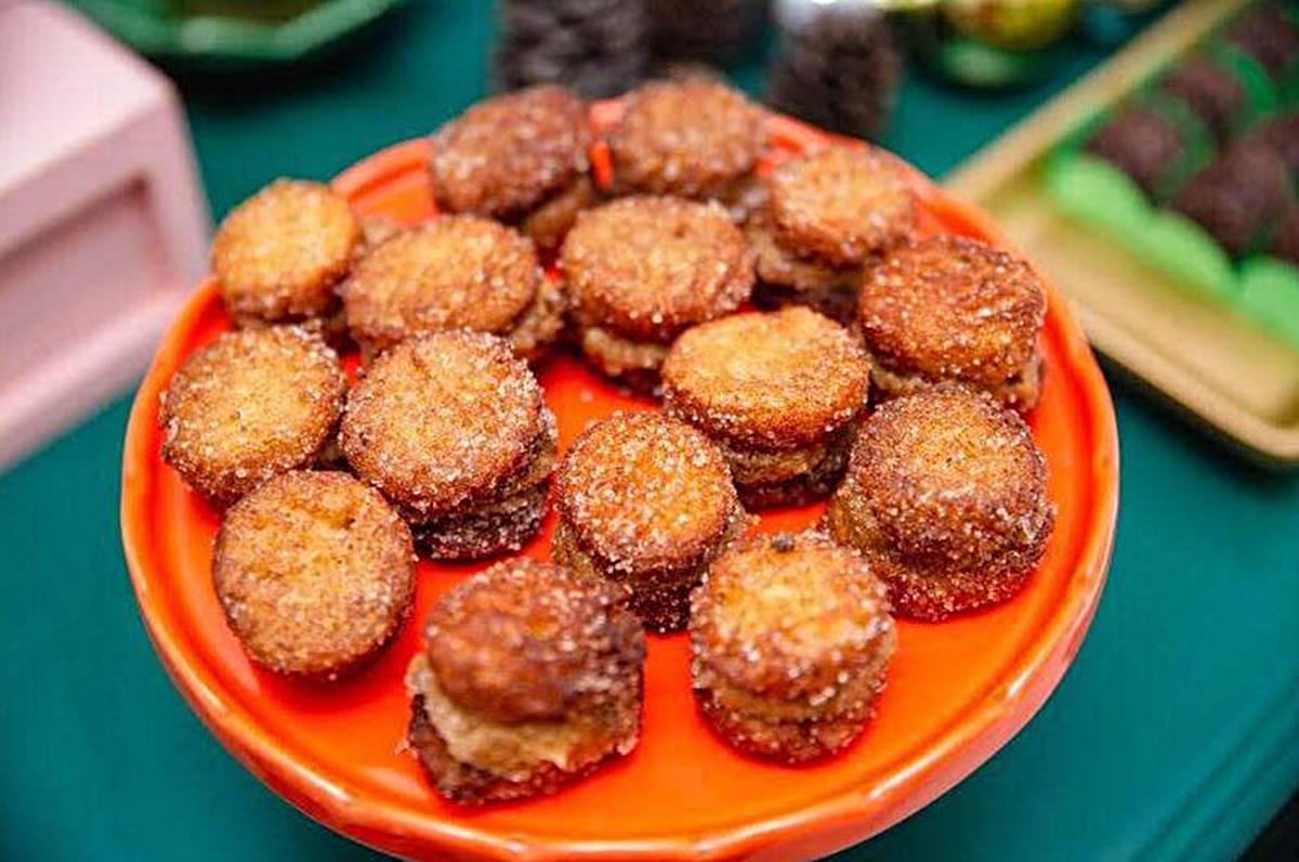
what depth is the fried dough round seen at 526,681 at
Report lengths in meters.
I'd say 0.403 m.
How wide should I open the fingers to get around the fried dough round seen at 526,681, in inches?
That'd be about 1.7 in.
